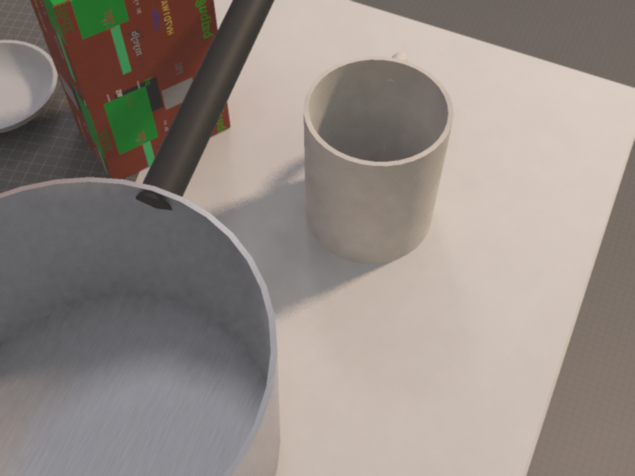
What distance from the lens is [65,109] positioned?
58.7cm

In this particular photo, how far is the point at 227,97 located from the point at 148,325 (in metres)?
0.150

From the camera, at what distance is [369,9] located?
0.651 m

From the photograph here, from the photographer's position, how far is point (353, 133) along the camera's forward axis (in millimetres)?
527

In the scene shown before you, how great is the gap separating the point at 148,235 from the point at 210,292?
51mm

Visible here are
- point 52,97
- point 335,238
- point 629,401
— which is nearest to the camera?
point 335,238

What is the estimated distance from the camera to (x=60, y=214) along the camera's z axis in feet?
1.376

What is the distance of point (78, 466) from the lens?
43.0 centimetres

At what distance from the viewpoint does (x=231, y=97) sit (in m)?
0.594

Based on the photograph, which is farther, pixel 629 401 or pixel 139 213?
pixel 629 401

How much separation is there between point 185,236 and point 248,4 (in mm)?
139

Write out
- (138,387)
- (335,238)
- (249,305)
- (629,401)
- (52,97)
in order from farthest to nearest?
(629,401), (52,97), (335,238), (138,387), (249,305)

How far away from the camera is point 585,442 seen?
116.1cm

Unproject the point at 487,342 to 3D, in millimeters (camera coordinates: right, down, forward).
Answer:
(105, 64, 478)

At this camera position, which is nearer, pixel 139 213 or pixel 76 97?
pixel 139 213

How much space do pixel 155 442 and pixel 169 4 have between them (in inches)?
10.07

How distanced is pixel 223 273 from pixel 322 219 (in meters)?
0.095

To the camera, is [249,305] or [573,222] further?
[573,222]

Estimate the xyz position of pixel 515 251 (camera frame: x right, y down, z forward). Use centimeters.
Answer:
(13.2, 0.9, 51.5)

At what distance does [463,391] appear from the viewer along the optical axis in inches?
18.09

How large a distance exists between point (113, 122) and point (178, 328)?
142mm

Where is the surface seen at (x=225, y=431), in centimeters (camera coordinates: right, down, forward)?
(-5.3, 11.0, 44.1)

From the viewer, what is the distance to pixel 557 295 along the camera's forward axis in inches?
19.54
